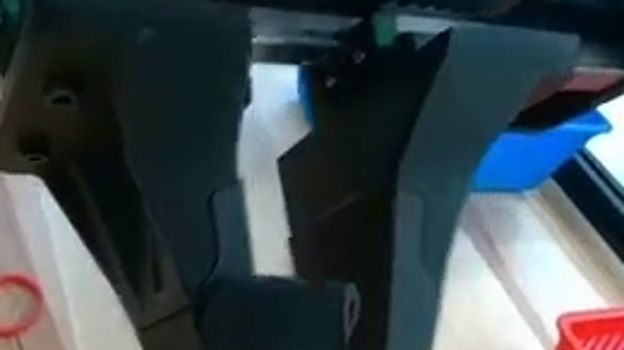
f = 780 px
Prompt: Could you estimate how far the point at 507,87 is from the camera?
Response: In this image, the depth of the point at 507,87 is roughly 0.133m.

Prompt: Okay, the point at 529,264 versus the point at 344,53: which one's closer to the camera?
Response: Of the point at 529,264 and the point at 344,53, the shallower in depth is the point at 344,53.

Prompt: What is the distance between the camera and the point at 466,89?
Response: The camera is separated from the point at 466,89 by 0.130m.

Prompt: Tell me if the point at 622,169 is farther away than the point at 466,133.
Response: yes

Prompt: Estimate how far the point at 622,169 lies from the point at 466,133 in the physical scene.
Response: Measured in 3D, the distance from the point at 466,133 to the point at 622,169 is 2.625m.

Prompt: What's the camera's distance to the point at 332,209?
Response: Looking through the camera, the point at 332,209 is about 0.144m away.

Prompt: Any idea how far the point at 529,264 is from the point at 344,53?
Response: A straight line from the point at 529,264 to the point at 344,53 would be 0.312m long.

